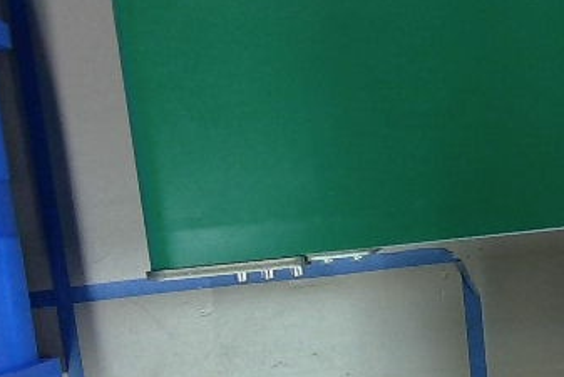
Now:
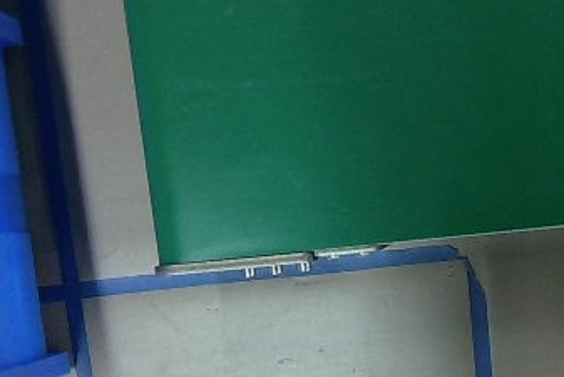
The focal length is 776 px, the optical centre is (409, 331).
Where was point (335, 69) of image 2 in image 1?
[326, 71]
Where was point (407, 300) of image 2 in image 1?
[401, 303]
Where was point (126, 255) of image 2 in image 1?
[117, 260]
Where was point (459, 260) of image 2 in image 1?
[453, 262]
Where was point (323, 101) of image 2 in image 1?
[315, 104]
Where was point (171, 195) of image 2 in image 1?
[162, 199]
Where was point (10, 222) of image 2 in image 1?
[0, 227]
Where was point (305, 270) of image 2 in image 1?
[298, 274]
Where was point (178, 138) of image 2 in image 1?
[168, 142]
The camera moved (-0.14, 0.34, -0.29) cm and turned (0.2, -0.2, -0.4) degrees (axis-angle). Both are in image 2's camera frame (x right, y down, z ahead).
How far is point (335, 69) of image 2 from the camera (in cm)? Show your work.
Same point in image 1: (326, 71)
Lens distortion: small
With the camera's turn undone = (326, 71) rotated by (-0.2, 0.2, 0.4) degrees = (331, 74)
Disparity in y = 74 − 69 = 5 px, too small to triangulate
Depth by eye ≈ 38.0 cm
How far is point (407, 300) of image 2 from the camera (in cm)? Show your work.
Same point in image 1: (401, 303)
Lens distortion: small
With the camera's turn undone = (401, 303) rotated by (-0.2, 0.2, 0.4) degrees = (404, 306)
Disparity in y = 306 − 300 = 6 px, too small to triangulate
Depth by eye ≈ 46.0 cm
